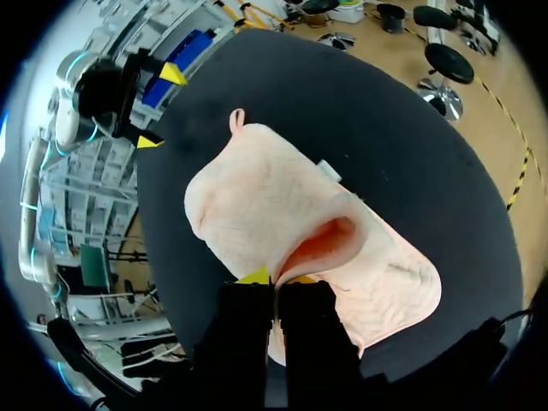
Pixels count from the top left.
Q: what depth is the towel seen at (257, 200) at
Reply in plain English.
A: 21.4 centimetres or so.
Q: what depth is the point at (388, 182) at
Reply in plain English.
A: 17.7 centimetres or so.
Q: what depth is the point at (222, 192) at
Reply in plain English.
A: 21.3 centimetres or so.
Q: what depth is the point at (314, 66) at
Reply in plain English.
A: 24.6 centimetres or so.
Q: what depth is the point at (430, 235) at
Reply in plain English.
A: 14.5 centimetres or so.
